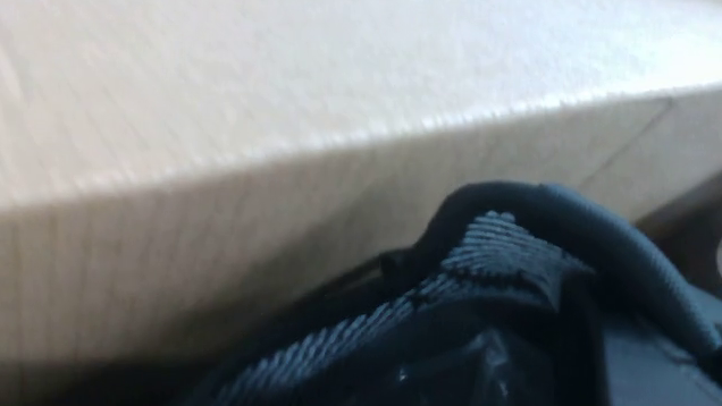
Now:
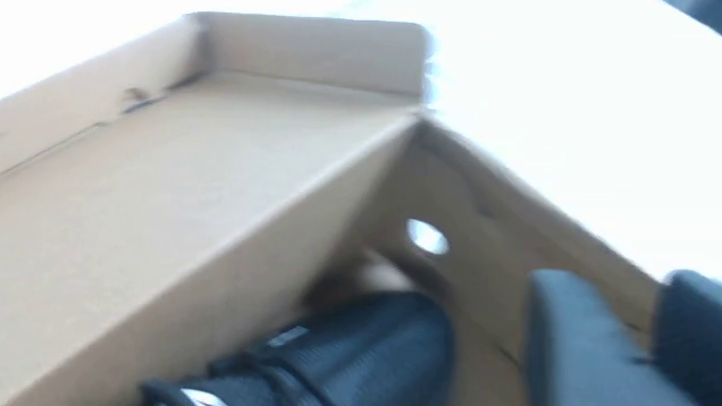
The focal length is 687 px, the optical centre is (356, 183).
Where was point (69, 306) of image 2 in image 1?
[371, 59]
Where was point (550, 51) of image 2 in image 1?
out of view
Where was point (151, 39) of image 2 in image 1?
out of view
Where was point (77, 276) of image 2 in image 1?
[374, 29]
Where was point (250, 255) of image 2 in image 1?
[650, 136]
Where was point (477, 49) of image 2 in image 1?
out of view
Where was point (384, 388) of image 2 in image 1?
out of view
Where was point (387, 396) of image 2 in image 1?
out of view
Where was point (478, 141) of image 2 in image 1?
out of view
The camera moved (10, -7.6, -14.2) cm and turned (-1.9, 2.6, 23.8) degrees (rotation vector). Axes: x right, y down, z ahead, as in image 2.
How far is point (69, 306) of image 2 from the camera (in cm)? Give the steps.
Same point in image 1: (371, 59)
Lens distortion: small
Without the rotation = (371, 59) rotated by (1.9, -2.6, -23.8) degrees = (284, 47)
Parallax in y = 47 - 306 = -259 px
Pixels from centre = 47 - 183 = -136 px
Depth = (focal length × move down - pixels from centre × move ahead) / parallax = (687 × (-7.6) - (-136) × (-14.2)) / (-259) = (-5221.2 - 1931.2) / (-259) = -7152.4 / (-259) = 27.6 cm
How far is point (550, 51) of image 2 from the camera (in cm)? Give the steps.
Same point in image 1: out of view, so can't triangulate
Depth ≈ 63.1 cm
